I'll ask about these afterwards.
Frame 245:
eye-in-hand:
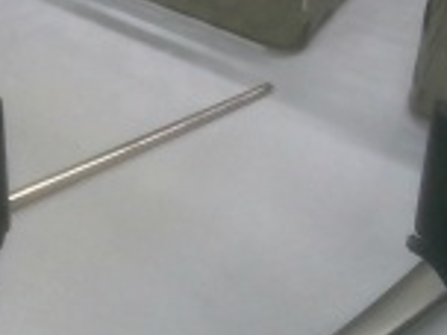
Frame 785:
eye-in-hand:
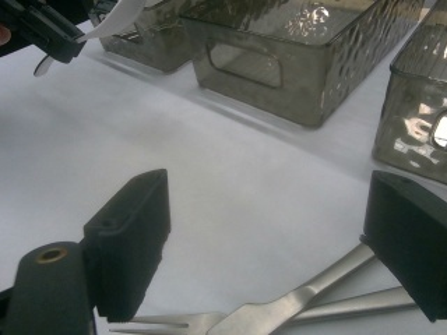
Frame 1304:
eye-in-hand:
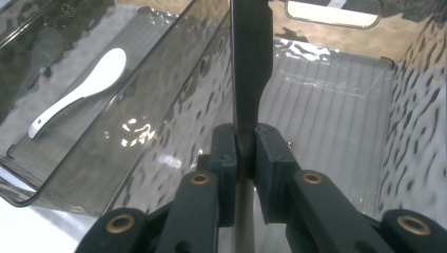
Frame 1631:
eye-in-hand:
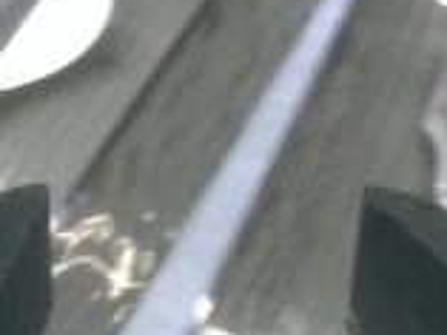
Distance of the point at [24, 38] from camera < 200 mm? no
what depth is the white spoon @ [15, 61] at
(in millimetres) 272 mm
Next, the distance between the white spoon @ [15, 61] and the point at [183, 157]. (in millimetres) 110 mm
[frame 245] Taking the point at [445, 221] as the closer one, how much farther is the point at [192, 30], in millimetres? 189 mm
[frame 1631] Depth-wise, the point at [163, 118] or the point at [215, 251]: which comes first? the point at [163, 118]
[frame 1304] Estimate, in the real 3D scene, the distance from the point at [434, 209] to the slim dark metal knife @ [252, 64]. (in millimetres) 117 mm
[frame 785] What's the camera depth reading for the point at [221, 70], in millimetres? 292 mm
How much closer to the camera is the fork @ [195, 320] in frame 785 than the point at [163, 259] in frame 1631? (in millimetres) 58 mm
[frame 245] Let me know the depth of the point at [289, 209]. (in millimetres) 224 mm
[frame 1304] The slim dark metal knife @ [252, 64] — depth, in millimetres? 79 mm
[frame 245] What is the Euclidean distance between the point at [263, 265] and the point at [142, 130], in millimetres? 74 mm
